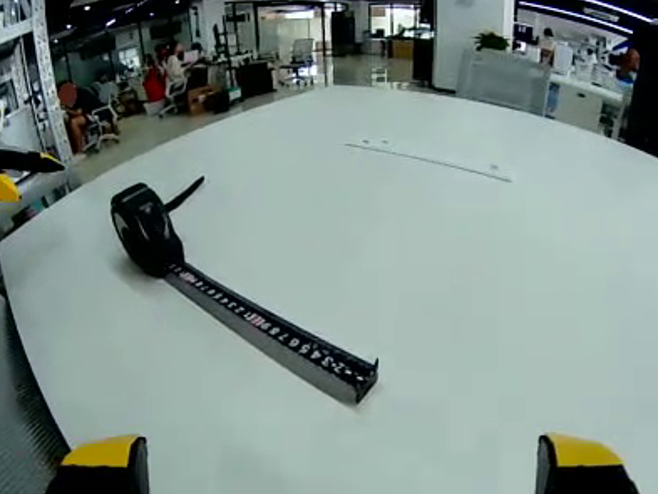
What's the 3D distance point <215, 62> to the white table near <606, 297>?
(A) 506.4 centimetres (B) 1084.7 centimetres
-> A
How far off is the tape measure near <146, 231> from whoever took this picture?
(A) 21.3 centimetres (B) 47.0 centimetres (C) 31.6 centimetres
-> C
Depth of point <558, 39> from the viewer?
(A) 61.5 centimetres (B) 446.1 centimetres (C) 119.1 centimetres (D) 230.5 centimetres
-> B
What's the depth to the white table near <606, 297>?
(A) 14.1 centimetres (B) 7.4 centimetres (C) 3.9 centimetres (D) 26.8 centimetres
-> D
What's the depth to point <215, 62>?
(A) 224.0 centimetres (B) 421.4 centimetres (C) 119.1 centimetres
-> B
